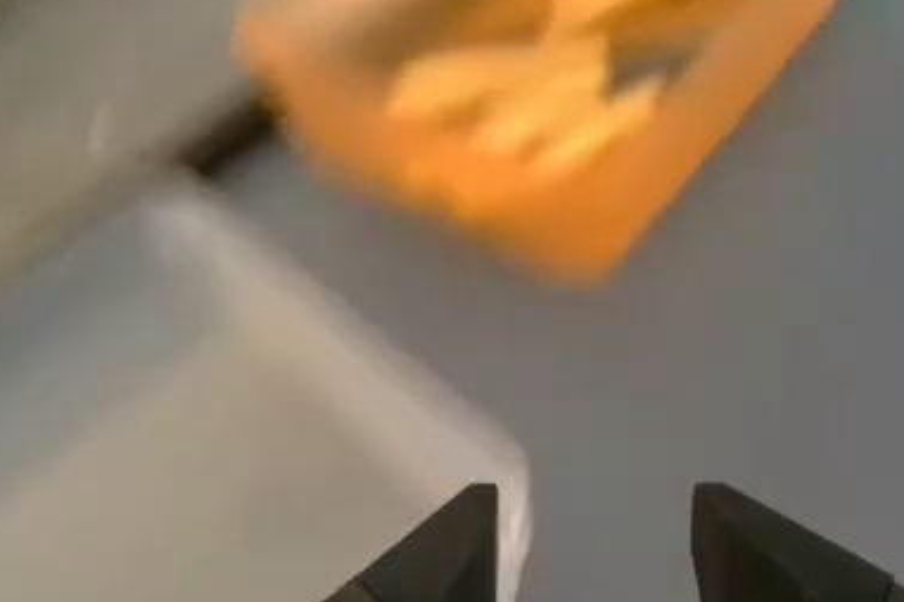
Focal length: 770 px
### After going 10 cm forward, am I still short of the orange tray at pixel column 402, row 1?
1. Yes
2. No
1.

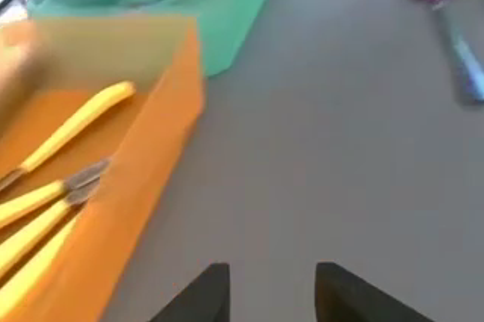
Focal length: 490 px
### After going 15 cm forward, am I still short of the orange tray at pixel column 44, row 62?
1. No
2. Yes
2.

